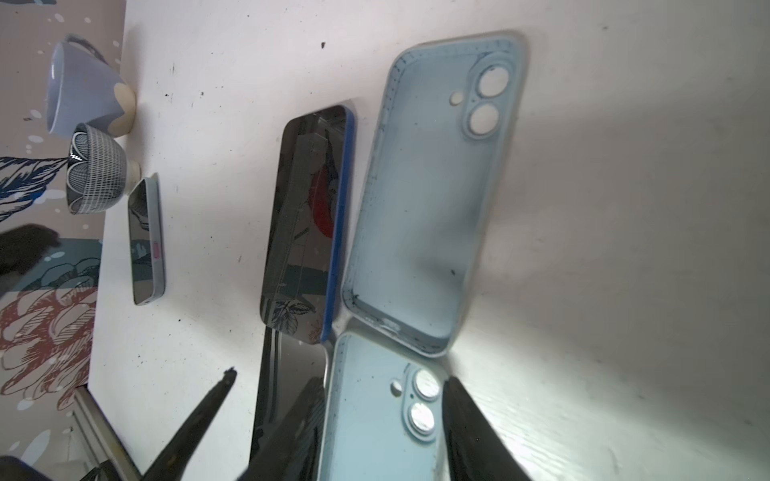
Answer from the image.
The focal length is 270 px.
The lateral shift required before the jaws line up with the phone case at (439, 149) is 1.3 inches to the right.
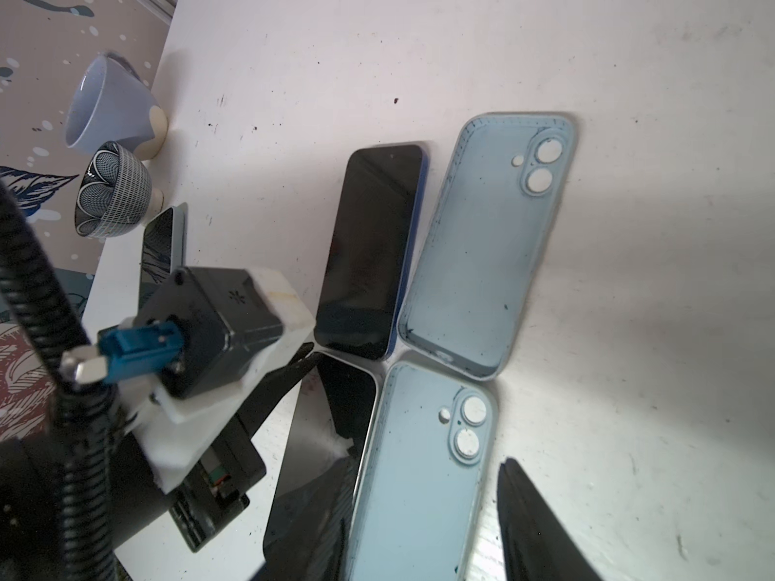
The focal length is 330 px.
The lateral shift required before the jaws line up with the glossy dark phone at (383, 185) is 1.1 inches to the left.
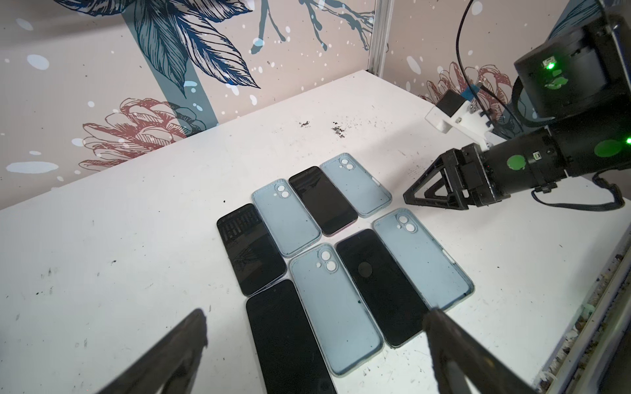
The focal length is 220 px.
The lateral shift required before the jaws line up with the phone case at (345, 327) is 1.7 inches to the right.
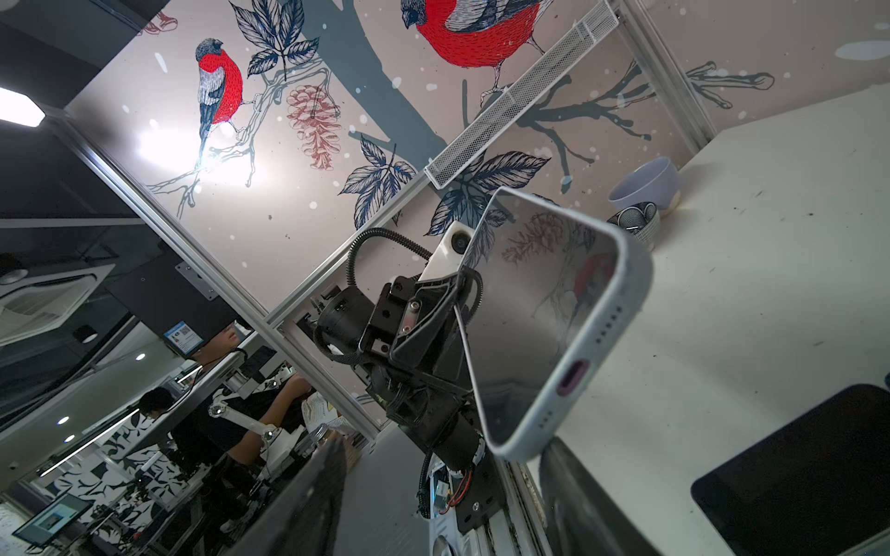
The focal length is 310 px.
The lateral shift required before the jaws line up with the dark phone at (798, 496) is 9.5 inches to the right.
